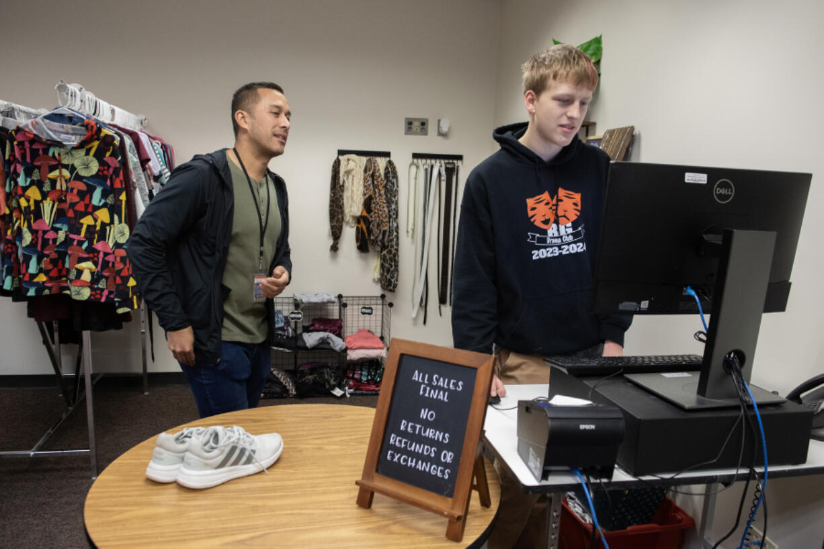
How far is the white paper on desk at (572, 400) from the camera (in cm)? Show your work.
Edges: (550, 398), (592, 404)
Physical size across the line of sight ≈ 8.4 cm
Apparent size = √((592 - 550)² + (404 - 398)²) = 42 px
Focal length ≈ 480 px
Distance = focal length · physical size / apparent size = 480 · 8.4 / 42 = 96.0 cm
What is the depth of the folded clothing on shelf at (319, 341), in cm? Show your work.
Edges: (302, 339), (346, 344)
Physical size across the line of sight ≈ 34.1 cm
Apparent size = √((346 - 302)² + (344 - 339)²) = 44 px
Distance = focal length · physical size / apparent size = 480 · 34.1 / 44 = 372.0 cm
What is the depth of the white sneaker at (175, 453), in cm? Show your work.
Edges: (187, 427), (156, 482)
Physical size across the line of sight ≈ 13.6 cm
Apparent size = √((187 - 156)² + (482 - 427)²) = 63 px
Distance = focal length · physical size / apparent size = 480 · 13.6 / 63 = 103.6 cm
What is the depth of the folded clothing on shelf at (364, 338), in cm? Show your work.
Edges: (345, 341), (382, 341)
Physical size across the line of sight ≈ 30.6 cm
Apparent size = 382 - 345 = 37 px
Distance = focal length · physical size / apparent size = 480 · 30.6 / 37 = 397.0 cm
